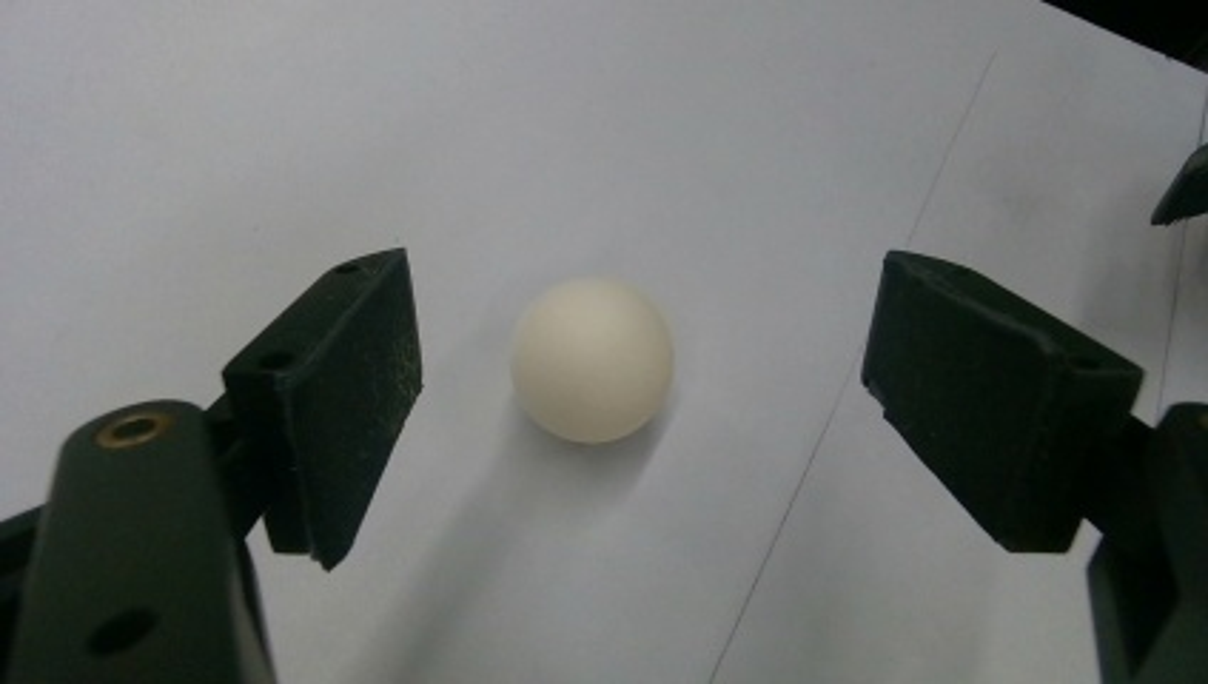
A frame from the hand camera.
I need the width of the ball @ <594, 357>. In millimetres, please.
Around 38 millimetres, I'd say.
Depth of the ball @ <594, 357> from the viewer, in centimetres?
Estimated at 13.5 centimetres.
